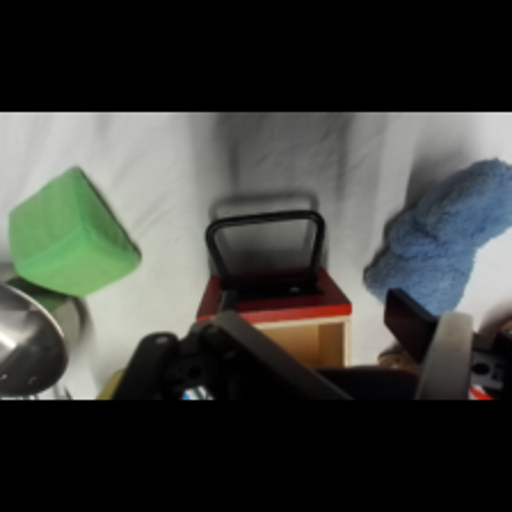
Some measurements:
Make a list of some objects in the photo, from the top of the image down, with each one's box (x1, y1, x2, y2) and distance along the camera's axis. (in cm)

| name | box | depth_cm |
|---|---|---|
| blue cloth | [366, 160, 512, 315] | 23.7 |
| green foam block | [9, 169, 142, 297] | 22.3 |
| red wooden box | [197, 267, 352, 368] | 30.4 |
| metal bowl | [0, 283, 80, 398] | 31.0 |

